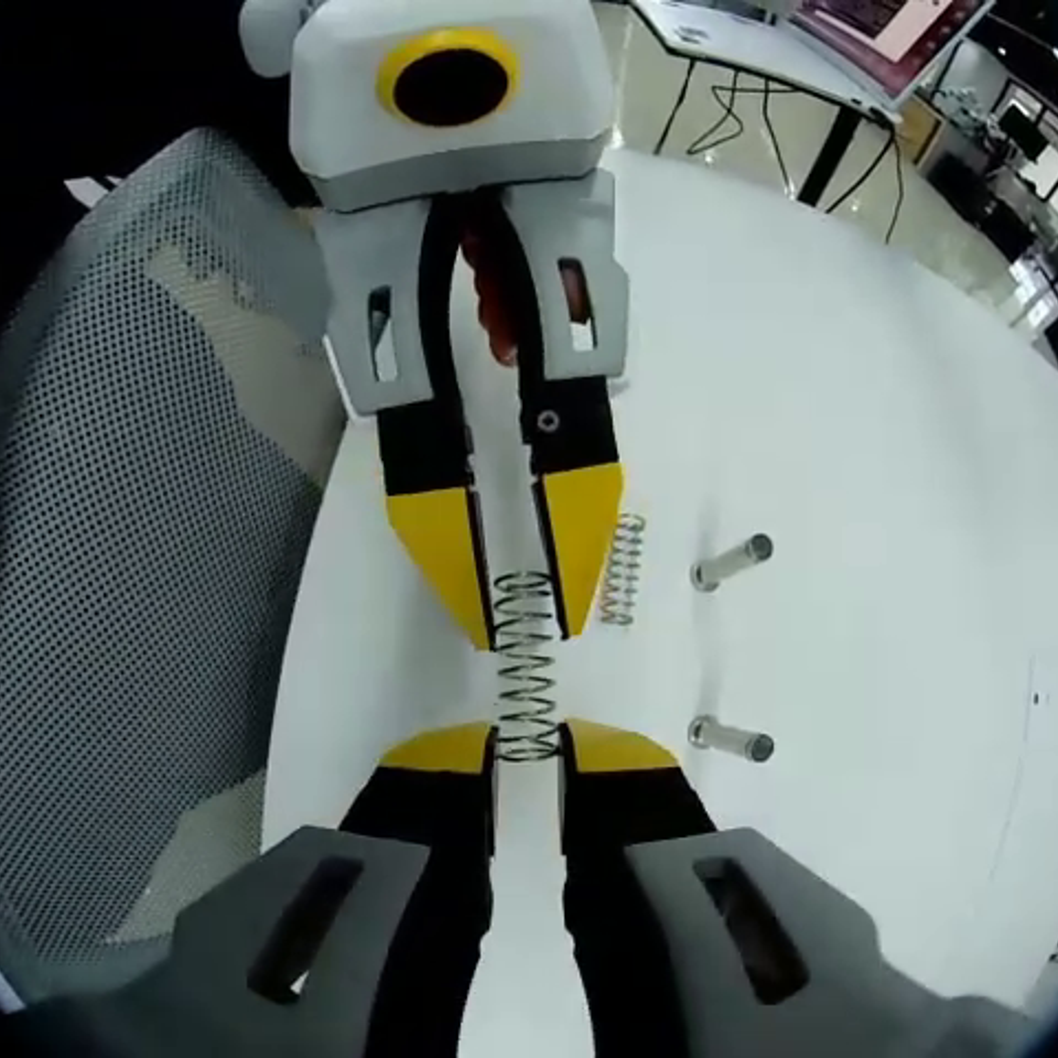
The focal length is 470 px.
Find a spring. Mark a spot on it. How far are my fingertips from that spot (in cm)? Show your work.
Where the fingertips would meet: pixel (524, 737), depth ≈ 12.5 cm
Spring: pixel (622, 563), depth ≈ 22.2 cm
Forward = object depth - fingertip depth = 22.2 - 12.5 = 9.7 cm
Right of the fingertips ≈ 5.0 cm
Down from the fingertips ≈ -4.3 cm
Total distance = √(forward² + right² + down²) = √(9.7² + 5.0² + (-4.3)²) = 11.7 cm
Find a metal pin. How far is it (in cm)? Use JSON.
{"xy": [710, 571], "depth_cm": 20.4}
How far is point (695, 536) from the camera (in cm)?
22.7
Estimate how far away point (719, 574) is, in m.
0.196
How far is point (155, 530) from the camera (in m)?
0.166
